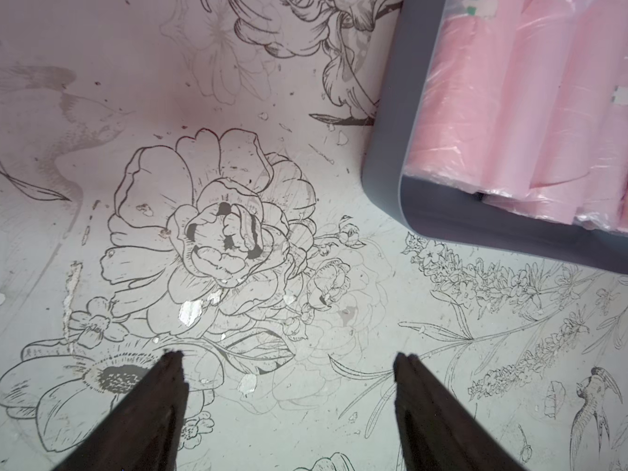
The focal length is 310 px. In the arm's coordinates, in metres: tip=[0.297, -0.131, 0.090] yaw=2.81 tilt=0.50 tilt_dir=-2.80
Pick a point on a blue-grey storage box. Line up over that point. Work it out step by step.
Blue-grey storage box: at (445, 214)
Spot straight below the gripper: (234, 271)
Error right in the picture ≈ 0.143 m
Error up in the picture ≈ 0.017 m
Picture right, in the arm's axes = (cos(yaw), sin(yaw)) = (cos(2.81), sin(2.81)) = (-0.946, 0.326)
Picture up, in the arm's axes = (-sin(yaw), cos(yaw)) = (-0.326, -0.946)
Move = error right × picture right + error up × picture up = 0.143 × (-0.946, 0.326) + 0.017 × (-0.326, -0.946) = (-0.141, 0.031) m
Target = tip + move = (0.297, -0.131) + (-0.141, 0.031) = (0.156, -0.100) m
Distance to move = √((-0.141)² + 0.031²) = 0.144 m
Lined up before the move (within 0.02 m)? 0.144 ≥ 0.02, so no
